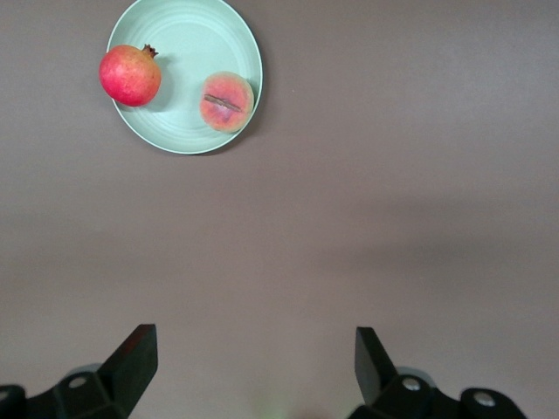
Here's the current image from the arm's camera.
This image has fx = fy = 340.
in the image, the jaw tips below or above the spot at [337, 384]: Above
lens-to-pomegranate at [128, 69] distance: 43.5 centimeters
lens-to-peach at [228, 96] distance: 45.4 centimeters
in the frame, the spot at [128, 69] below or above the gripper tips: Above
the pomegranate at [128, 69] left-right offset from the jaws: Left 18.5 centimeters
